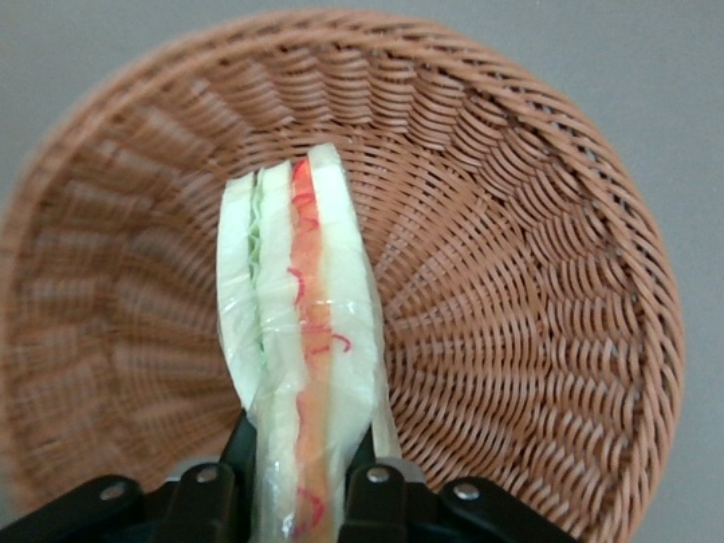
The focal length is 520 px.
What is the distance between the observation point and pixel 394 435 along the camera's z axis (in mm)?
145

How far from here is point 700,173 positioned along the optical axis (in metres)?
0.26

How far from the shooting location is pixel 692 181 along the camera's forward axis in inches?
10.21

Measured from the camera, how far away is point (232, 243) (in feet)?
0.53

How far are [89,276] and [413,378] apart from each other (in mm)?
163

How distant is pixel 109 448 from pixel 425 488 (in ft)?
0.64

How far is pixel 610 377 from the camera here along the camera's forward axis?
0.23 m

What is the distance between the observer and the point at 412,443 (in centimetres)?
26.1

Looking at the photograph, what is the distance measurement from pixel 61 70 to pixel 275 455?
228 millimetres

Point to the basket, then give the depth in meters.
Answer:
(518, 288), 0.250 meters

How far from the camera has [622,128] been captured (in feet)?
0.84

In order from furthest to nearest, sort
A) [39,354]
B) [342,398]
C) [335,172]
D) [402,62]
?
[39,354] > [402,62] > [335,172] > [342,398]

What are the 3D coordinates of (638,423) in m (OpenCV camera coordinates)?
(0.113, 0.062, 0.214)

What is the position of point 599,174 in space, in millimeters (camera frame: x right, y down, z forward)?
(93, -38, 204)

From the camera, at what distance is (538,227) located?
23.9cm

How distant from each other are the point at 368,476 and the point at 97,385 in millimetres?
192

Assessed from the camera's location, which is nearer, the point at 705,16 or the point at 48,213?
the point at 48,213

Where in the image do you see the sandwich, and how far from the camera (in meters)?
(296, 329), 0.148 meters

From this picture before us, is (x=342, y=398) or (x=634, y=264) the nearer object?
(x=342, y=398)
